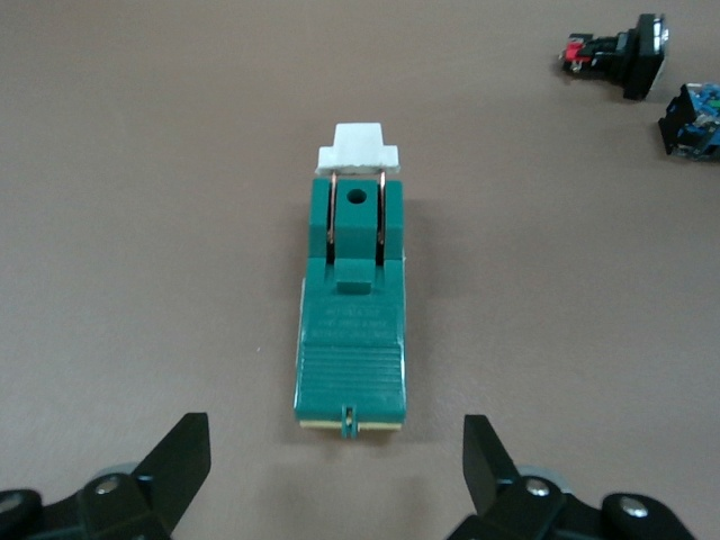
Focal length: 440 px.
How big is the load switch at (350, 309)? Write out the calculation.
True size ~ 14.4 cm
Opposite edges: (350, 123), (350, 437)
Size in the image = 437 - 123 = 314 px
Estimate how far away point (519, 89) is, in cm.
30.8
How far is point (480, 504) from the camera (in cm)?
12.6
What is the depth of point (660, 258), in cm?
23.7
